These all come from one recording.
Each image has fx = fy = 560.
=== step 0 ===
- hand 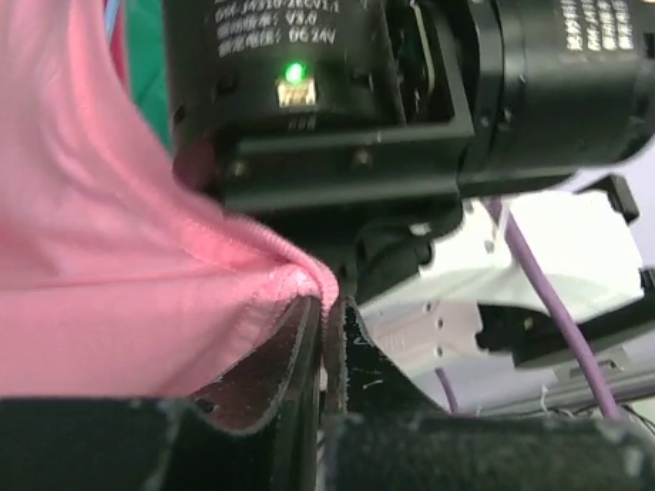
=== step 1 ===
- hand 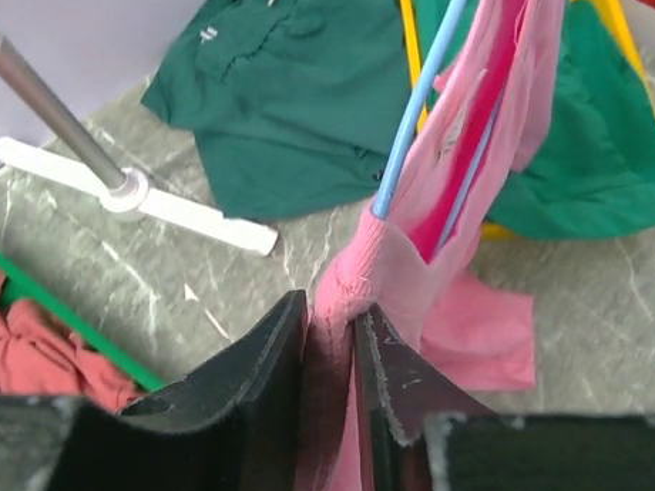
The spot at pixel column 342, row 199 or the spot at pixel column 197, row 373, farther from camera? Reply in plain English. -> Depth comparison of the spot at pixel column 342, row 199 and the spot at pixel column 197, row 373: the farther is the spot at pixel column 342, row 199.
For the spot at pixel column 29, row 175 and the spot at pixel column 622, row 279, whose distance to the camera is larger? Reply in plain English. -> Of the two, the spot at pixel column 29, row 175 and the spot at pixel column 622, row 279, the farther is the spot at pixel column 29, row 175.
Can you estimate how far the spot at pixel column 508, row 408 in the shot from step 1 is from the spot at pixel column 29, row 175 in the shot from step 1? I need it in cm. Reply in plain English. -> The distance from the spot at pixel column 29, row 175 in the shot from step 1 to the spot at pixel column 508, row 408 in the shot from step 1 is 60.2cm.
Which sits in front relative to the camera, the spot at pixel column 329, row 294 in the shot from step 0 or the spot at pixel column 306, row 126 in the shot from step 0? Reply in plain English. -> In the depth comparison of the spot at pixel column 329, row 294 in the shot from step 0 and the spot at pixel column 306, row 126 in the shot from step 0, the closer one is the spot at pixel column 306, row 126 in the shot from step 0.
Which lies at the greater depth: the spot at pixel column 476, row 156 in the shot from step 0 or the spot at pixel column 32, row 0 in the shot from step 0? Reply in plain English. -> Between the spot at pixel column 476, row 156 in the shot from step 0 and the spot at pixel column 32, row 0 in the shot from step 0, the one lying at greater depth is the spot at pixel column 32, row 0 in the shot from step 0.
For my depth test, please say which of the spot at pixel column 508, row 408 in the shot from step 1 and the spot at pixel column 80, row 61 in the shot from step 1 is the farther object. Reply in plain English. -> Of the pair the spot at pixel column 508, row 408 in the shot from step 1 and the spot at pixel column 80, row 61 in the shot from step 1, the one farther out is the spot at pixel column 80, row 61 in the shot from step 1.
